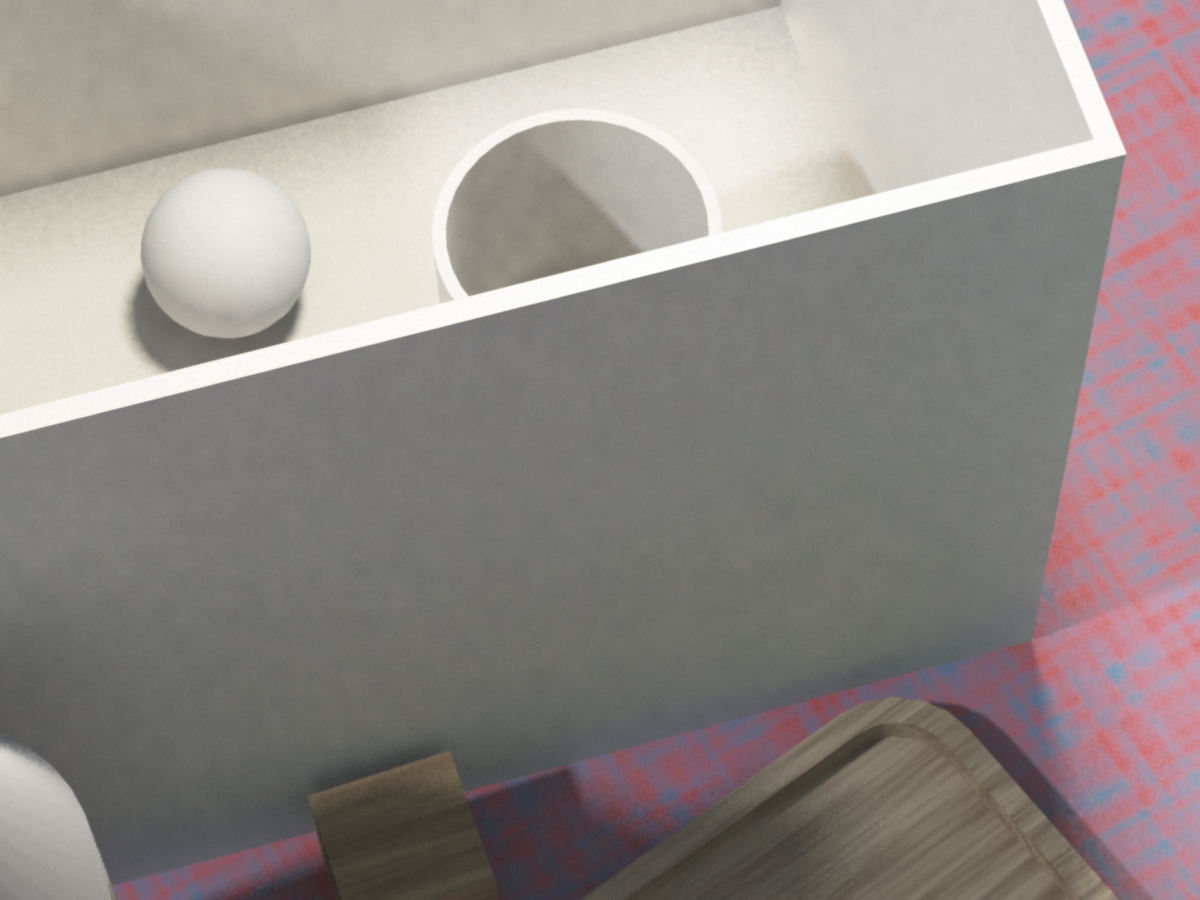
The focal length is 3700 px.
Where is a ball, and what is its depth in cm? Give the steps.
Position in the image: (225, 252)
Edge pixels: (141, 253), (310, 253)
Size in pixels = 310 - 141 = 169 px
Physical size ≈ 4.2 cm
Depth = focal length · physical size / size in pixels = 3700 · 4.2 / 169 = 92.0 cm
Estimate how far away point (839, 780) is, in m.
0.886
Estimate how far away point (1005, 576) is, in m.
0.868
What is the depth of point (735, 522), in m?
0.804
